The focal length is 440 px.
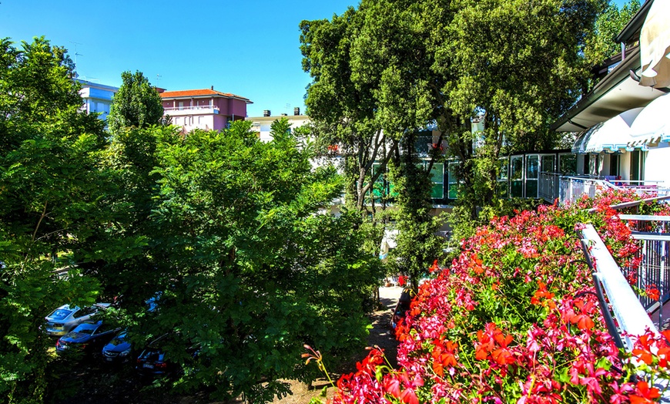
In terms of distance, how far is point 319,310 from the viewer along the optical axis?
38.9 feet

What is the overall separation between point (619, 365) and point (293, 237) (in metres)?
9.25

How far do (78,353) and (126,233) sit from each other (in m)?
3.04

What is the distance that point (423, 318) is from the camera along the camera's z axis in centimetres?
400

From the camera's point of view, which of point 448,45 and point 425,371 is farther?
point 448,45

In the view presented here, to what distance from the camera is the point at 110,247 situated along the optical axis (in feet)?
29.4

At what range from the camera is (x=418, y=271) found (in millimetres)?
20828

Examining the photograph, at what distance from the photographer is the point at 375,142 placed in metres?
25.1

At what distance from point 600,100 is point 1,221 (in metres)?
17.2

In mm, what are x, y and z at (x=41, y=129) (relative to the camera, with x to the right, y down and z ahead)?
(-6472, -1607, 9688)

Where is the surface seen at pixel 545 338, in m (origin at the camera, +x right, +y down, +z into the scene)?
(1.21, 0.78, 2.52)

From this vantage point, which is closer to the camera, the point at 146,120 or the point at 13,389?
the point at 13,389

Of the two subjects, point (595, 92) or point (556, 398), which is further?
point (595, 92)

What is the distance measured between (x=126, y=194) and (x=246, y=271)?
385 cm

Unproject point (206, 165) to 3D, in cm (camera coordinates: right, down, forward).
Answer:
(-315, -90, 1077)

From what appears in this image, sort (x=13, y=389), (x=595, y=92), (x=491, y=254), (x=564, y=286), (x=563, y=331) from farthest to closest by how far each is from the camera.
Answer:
(x=595, y=92) → (x=13, y=389) → (x=491, y=254) → (x=564, y=286) → (x=563, y=331)

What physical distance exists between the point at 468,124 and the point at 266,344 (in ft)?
43.7

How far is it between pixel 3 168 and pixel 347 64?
1621 cm

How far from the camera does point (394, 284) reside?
2922 cm

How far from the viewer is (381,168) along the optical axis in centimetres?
2544

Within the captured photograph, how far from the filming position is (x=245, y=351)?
10.3 metres

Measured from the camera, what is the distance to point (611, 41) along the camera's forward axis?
32.8 metres

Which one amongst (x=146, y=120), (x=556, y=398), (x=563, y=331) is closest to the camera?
(x=556, y=398)
